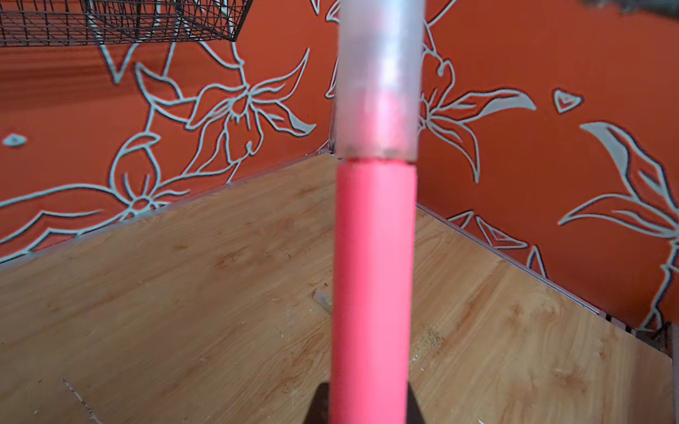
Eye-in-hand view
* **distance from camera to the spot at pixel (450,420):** 37 centimetres
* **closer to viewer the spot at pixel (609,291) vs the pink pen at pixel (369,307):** The pink pen at pixel (369,307)
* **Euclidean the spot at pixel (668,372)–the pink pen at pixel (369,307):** 63 centimetres
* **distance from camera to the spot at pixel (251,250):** 52 centimetres
